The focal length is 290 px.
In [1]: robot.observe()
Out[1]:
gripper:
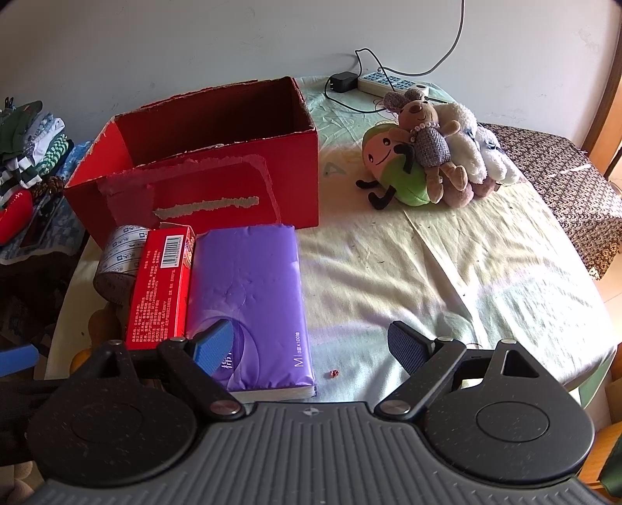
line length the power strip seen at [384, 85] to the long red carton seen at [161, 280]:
630mm
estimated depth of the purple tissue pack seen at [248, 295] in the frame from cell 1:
220mm
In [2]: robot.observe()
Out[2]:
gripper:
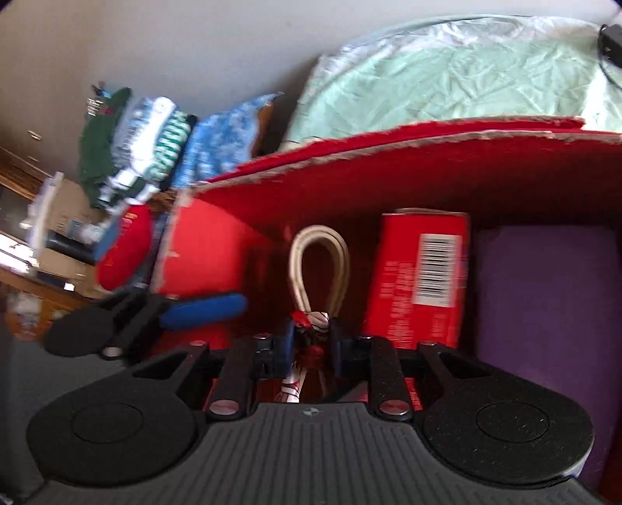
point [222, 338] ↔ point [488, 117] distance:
225mm
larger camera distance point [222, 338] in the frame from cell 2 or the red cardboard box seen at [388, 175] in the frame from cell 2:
Point [222, 338] in the frame from cell 2
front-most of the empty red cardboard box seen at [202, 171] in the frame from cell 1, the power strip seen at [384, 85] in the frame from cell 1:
The empty red cardboard box
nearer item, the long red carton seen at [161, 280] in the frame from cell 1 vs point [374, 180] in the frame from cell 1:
The long red carton seen at [161, 280] in the frame from cell 1
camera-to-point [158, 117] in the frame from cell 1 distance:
366mm
